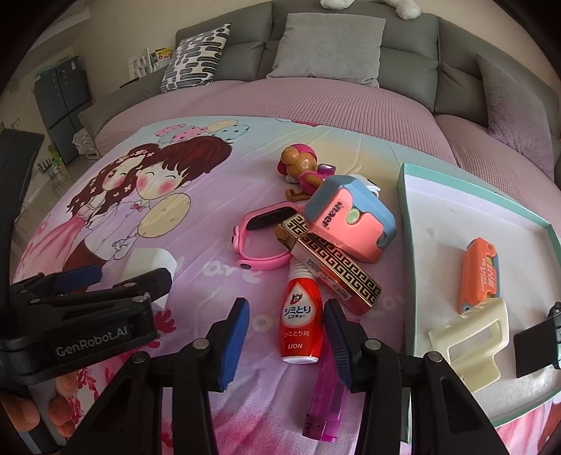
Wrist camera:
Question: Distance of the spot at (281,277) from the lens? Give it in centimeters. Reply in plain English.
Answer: In this image, the depth of the spot at (281,277) is roughly 15.4 centimeters.

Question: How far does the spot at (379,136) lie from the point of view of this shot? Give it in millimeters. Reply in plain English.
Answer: In camera coordinates, the spot at (379,136) has a depth of 316 millimeters.

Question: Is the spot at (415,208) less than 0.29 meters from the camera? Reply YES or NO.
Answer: YES

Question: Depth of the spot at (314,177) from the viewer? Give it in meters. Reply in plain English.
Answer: The spot at (314,177) appears at a camera distance of 0.179 meters.

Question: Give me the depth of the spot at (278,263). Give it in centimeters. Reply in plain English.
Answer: Measured from the camera, the spot at (278,263) is 15.4 centimeters away.

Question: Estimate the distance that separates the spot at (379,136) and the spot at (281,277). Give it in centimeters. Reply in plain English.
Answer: The 3D distance between the spot at (379,136) and the spot at (281,277) comes to 31.8 centimeters.

